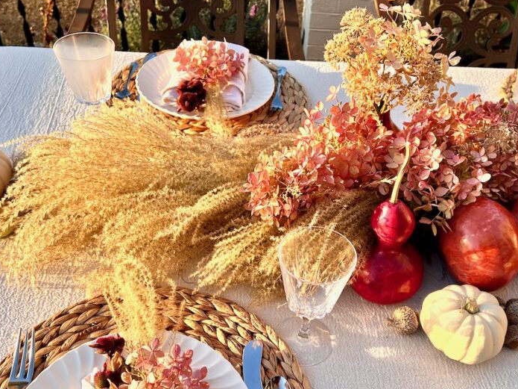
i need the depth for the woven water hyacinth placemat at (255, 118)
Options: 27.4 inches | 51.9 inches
51.9 inches
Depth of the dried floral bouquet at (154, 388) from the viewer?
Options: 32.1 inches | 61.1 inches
32.1 inches
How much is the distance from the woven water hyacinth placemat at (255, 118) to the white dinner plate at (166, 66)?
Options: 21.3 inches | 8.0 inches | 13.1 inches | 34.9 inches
8.0 inches
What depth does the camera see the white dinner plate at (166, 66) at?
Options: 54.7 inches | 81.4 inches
54.7 inches
